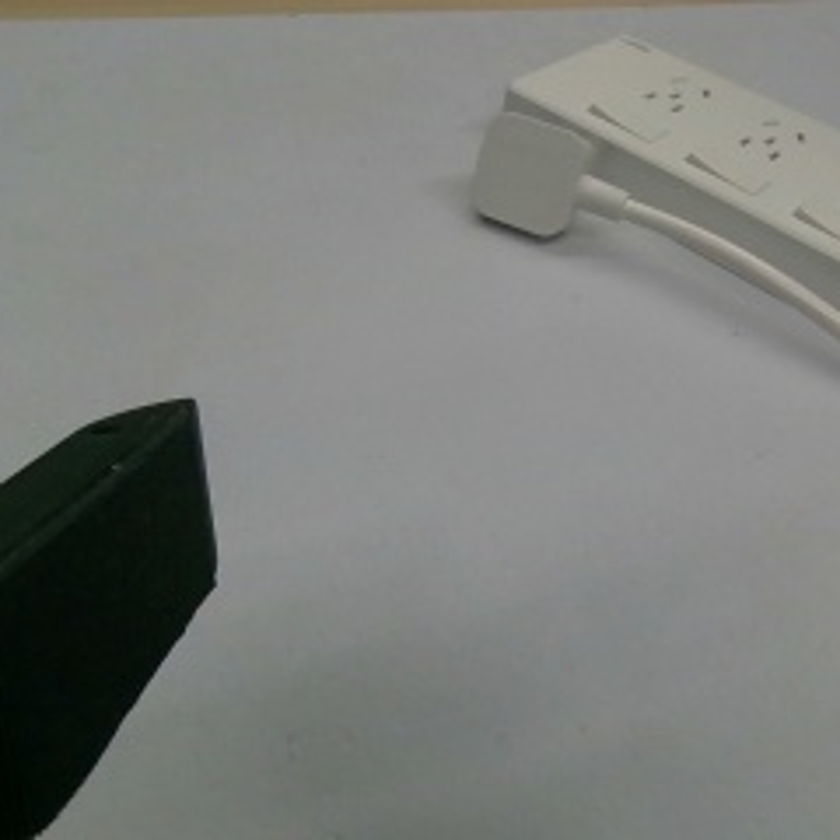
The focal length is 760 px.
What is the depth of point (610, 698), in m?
0.17
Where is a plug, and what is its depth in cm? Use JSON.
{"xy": [533, 169], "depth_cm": 25.9}
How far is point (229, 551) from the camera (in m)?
0.18
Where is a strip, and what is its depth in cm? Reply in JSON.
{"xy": [810, 194], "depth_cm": 27.0}
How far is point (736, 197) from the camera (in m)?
0.26
